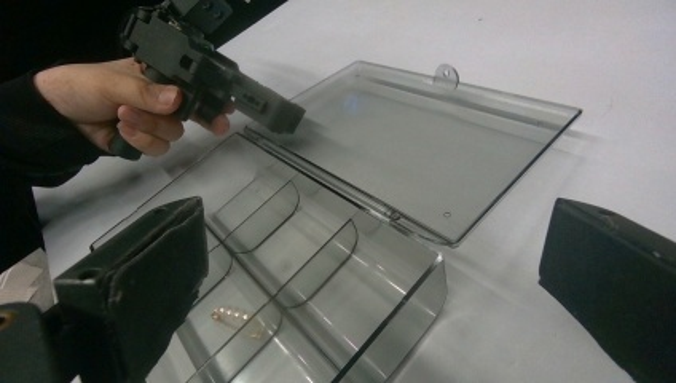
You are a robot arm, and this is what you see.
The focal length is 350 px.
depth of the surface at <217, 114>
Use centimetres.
28.5 cm
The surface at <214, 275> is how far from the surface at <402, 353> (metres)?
0.134 m
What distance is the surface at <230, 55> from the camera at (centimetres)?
48.8 cm
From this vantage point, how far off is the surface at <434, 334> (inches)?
6.5 in
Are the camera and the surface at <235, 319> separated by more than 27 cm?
No
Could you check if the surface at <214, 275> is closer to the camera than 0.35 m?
Yes
